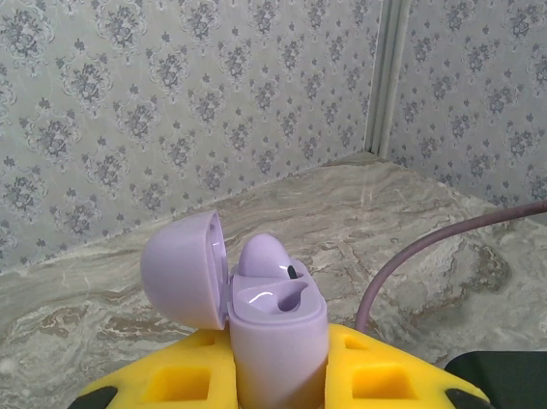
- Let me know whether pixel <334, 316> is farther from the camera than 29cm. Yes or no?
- Yes.
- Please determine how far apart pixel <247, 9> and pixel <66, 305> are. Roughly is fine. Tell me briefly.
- 51cm or so.
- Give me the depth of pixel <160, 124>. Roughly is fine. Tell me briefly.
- Approximately 59cm.
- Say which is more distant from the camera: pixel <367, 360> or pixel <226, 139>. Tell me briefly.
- The farther one is pixel <226, 139>.
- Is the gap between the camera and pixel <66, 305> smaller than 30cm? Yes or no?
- No.
